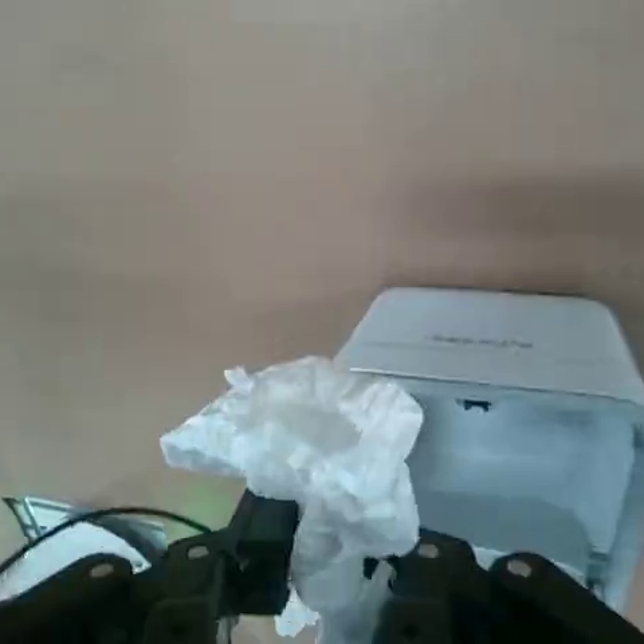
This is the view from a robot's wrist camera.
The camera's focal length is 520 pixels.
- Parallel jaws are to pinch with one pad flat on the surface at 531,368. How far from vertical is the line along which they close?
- 87 deg
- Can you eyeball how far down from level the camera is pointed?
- 58 deg
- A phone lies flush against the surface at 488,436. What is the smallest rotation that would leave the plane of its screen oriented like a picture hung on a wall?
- 86 deg
